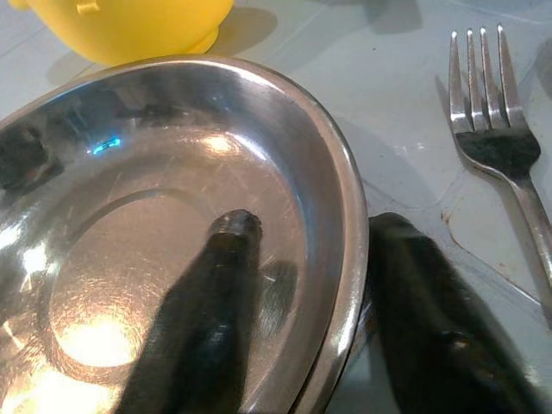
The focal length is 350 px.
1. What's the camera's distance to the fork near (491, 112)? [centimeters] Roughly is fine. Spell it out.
Twelve centimetres
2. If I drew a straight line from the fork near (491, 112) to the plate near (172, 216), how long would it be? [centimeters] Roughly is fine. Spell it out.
Twelve centimetres
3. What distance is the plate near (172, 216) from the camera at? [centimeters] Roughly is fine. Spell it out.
Fourteen centimetres
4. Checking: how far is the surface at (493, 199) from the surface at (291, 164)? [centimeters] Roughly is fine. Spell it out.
Seven centimetres
